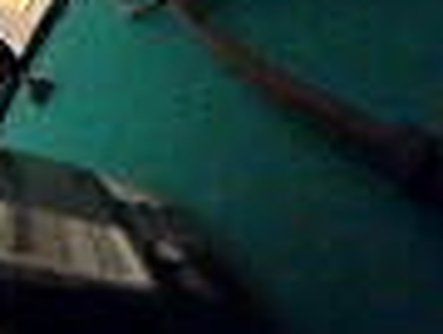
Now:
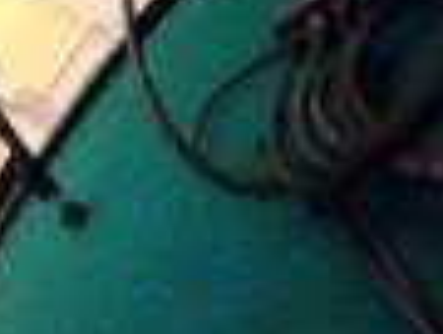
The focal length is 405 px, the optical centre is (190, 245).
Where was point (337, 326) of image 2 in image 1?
[188, 72]
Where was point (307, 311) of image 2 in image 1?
[173, 71]
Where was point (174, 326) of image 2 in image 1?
[96, 125]
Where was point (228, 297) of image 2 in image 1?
[130, 87]
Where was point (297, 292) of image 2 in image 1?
[169, 63]
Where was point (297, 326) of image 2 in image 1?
[166, 83]
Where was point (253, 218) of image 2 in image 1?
[153, 32]
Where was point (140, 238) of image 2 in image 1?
[83, 81]
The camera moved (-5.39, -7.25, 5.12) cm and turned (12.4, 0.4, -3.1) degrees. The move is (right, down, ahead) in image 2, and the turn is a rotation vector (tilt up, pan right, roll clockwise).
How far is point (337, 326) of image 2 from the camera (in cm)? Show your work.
In image 1: (188, 72)
Lens distortion: too large to triangulate
Estimated depth ~ 14.3 cm
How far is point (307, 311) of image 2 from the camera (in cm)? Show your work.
In image 1: (173, 71)
Lens distortion: too large to triangulate
Estimated depth ~ 15.8 cm
